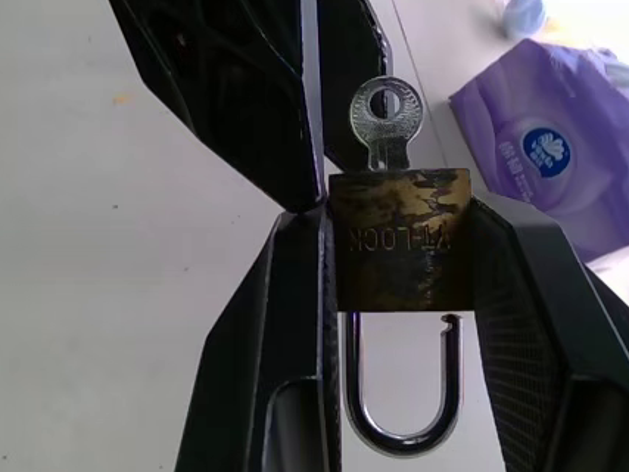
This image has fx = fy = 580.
farther object (the key at pixel <382, 123> | the point at <86, 462>) = The point at <86, 462>.
the point at <40, 270> compared to the point at <505, 396>, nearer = The point at <505, 396>.
measured depth of the padlock at pixel <399, 239> = 93 mm.
the point at <606, 289> depth value = 68 mm.
